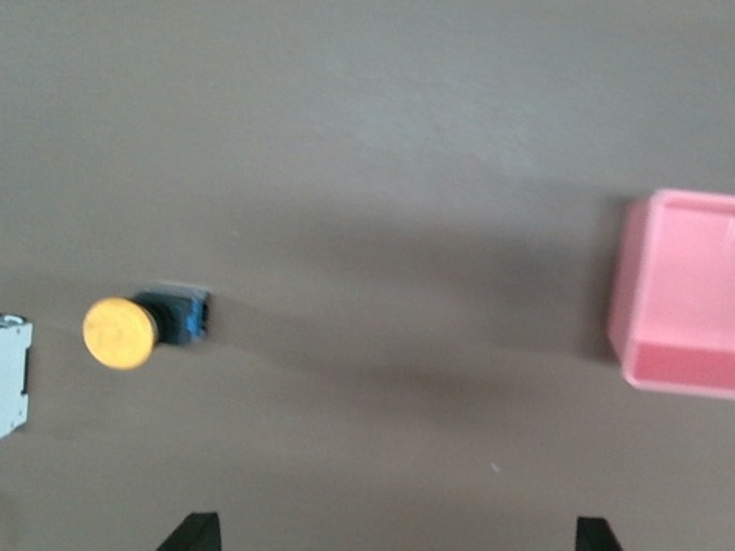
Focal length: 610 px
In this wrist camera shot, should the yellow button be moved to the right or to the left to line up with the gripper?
right

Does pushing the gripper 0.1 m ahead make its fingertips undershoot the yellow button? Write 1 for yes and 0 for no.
1

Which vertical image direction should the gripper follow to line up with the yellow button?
up

